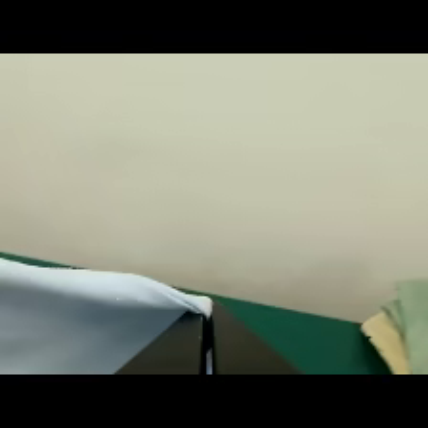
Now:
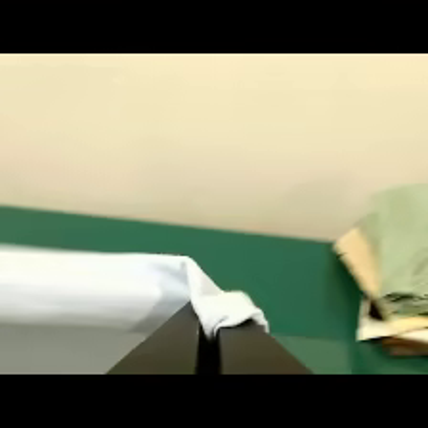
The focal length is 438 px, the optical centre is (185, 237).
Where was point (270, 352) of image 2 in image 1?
on the gripper
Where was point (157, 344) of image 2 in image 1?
on the gripper
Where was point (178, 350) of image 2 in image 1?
on the gripper
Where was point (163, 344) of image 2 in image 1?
on the gripper
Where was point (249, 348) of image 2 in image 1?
on the gripper
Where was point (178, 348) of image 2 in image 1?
on the gripper
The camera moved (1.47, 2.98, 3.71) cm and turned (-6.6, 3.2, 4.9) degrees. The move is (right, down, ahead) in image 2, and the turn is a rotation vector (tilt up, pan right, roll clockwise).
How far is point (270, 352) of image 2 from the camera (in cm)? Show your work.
Match in image 1: it moves with the camera, so can't triangulate
Estimated depth ~ 11.5 cm
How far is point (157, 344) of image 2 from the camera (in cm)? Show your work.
Match in image 1: it moves with the camera, so can't triangulate
Estimated depth ~ 11.9 cm
